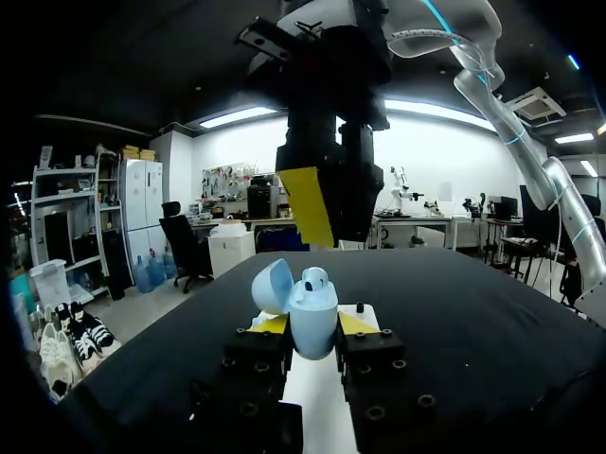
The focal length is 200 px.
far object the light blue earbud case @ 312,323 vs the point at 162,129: the point at 162,129
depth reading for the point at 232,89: 2.4 meters
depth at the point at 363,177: 0.1 meters
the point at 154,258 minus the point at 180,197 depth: -0.8 meters
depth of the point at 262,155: 3.0 meters
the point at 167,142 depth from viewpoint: 2.6 meters
